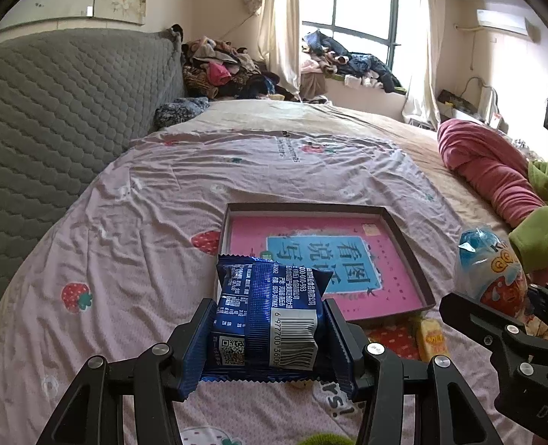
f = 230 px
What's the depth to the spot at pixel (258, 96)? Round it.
around 158 cm
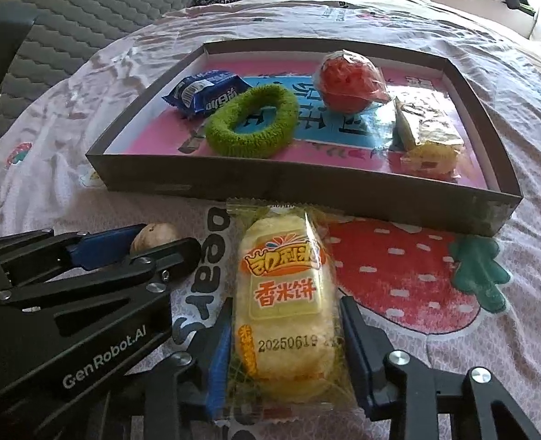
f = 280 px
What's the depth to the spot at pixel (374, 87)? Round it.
around 18 cm
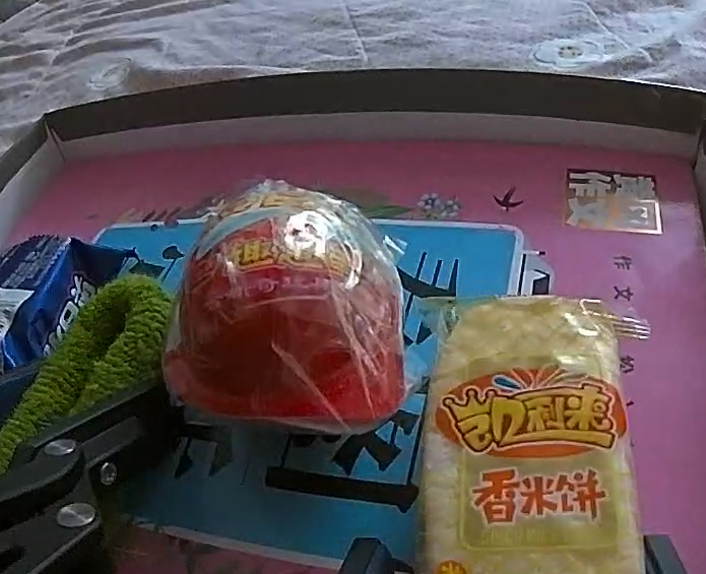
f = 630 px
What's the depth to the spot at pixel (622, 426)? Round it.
around 10 cm
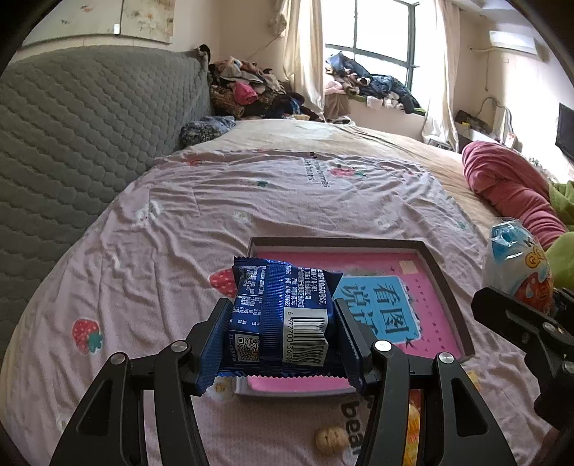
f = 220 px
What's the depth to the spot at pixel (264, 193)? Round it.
around 48 cm
